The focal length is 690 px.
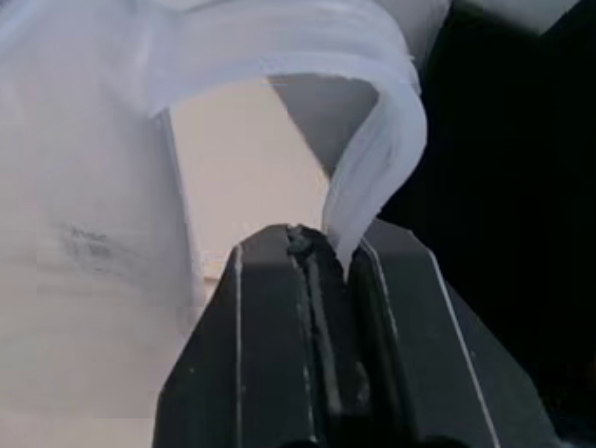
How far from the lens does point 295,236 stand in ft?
0.245

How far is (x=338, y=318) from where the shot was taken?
66 mm

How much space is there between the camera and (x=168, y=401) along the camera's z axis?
57 mm

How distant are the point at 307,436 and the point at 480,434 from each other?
1.4 centimetres

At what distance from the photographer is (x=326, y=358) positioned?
0.062m

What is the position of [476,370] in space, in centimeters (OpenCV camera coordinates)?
(1.6, 1.3, 6.0)

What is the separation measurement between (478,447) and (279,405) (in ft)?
0.053

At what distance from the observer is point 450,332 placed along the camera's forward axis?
0.206 feet

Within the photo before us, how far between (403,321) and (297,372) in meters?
0.011

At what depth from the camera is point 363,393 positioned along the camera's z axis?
0.197ft

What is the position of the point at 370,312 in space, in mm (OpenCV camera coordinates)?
(7, 8, 64)

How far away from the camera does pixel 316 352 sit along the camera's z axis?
62 mm

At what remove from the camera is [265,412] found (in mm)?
55

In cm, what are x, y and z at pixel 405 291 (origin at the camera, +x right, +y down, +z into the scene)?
(1.0, 0.7, 6.6)

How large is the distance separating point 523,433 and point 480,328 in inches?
0.44

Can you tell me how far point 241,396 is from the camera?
56 millimetres
